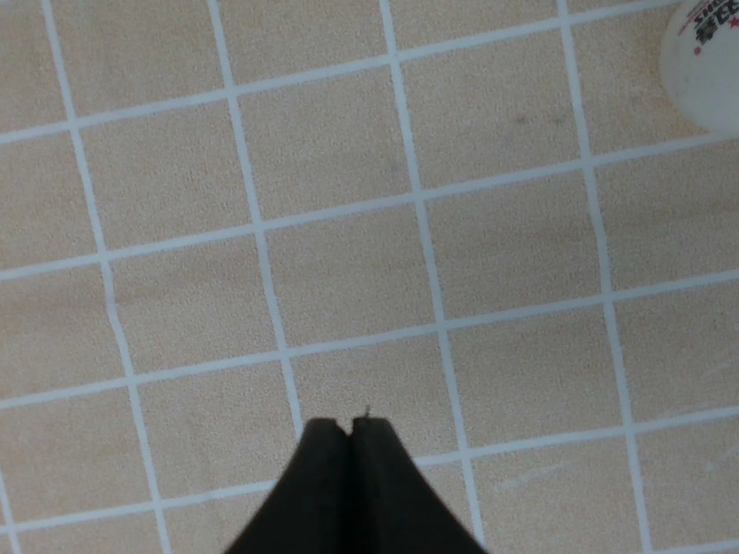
please estimate depth for the spot at pixel [407, 407]

Depth: 22.3 centimetres.

Determine the distance from the spot at pixel [236, 178] to the spot at pixel [647, 272].

Straight line: 12.1 centimetres.

What's the distance from my viewpoint to the spot at pixel [595, 521]?

The spot at pixel [595, 521] sits about 22.6 centimetres away.

Report the depth value at the spot at pixel [535, 222].

Close to 21.7 centimetres.

Check whether the distance from the camera to the spot at pixel [514, 268] is below 50 centimetres. Write 1 for yes and 0 for no.

1

